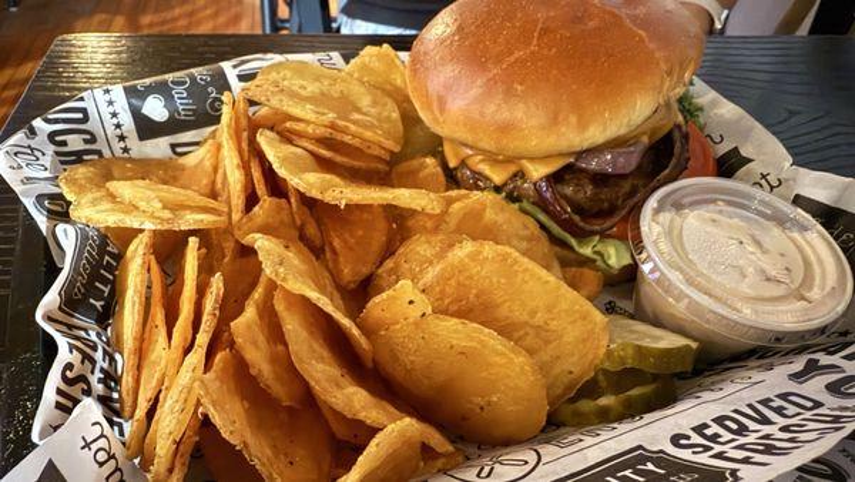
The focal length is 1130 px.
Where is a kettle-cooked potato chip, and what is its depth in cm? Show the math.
Pixel: (150, 360)
Endpoints: (134, 458), (153, 257)
Span in pixels = sqrt((153 - 134)^2 + (458 - 257)^2) = 202 px
Physical span ≈ 6.1 cm
Distance = focal length * physical span / span in pixels = 1130 * 6.1 / 202 = 34.1 cm
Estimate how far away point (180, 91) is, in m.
0.459
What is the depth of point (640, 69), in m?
0.392
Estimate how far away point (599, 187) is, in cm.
41.5
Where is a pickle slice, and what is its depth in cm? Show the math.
Pixel: (616, 405)
Endpoints: (550, 421), (676, 390)
Span in pixels = sqrt((676 - 550)^2 + (421 - 390)^2) = 130 px
Physical span ≈ 4.1 cm
Distance = focal length * physical span / span in pixels = 1130 * 4.1 / 130 = 35.6 cm
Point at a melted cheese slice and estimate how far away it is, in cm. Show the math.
Pixel: (555, 161)
Endpoints: (452, 167), (680, 121)
Span in pixels = sqrt((680 - 452)^2 + (167 - 121)^2) = 233 px
Physical span ≈ 8.6 cm
Distance = focal length * physical span / span in pixels = 1130 * 8.6 / 233 = 41.7 cm
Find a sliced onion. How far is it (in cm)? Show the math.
Pixel: (612, 220)
Endpoints: (553, 218), (687, 160)
Span in pixels = sqrt((687 - 553)^2 + (218 - 160)^2) = 146 px
Physical span ≈ 5.4 cm
Distance = focal length * physical span / span in pixels = 1130 * 5.4 / 146 = 41.8 cm
